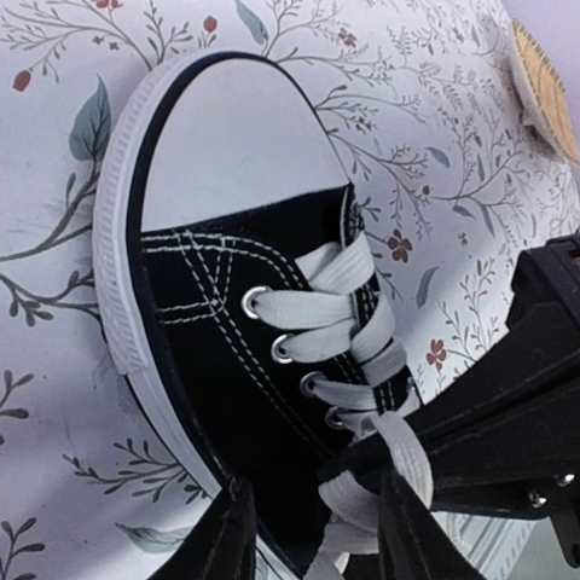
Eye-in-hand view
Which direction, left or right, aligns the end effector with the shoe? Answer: left
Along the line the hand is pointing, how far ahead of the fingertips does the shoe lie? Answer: around 30 mm
